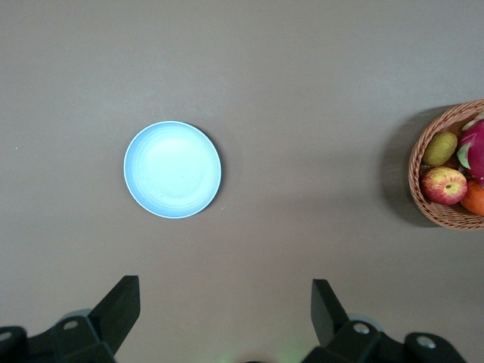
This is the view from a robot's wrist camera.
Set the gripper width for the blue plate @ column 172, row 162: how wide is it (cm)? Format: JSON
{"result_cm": 19.9}
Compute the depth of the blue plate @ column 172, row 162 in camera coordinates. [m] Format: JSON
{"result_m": 0.610}
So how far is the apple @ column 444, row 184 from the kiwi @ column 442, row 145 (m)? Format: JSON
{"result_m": 0.072}
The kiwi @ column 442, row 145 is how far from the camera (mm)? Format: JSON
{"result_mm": 528}
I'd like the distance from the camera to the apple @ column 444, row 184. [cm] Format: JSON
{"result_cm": 53.1}
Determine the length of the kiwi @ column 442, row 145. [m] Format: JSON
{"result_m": 0.067}
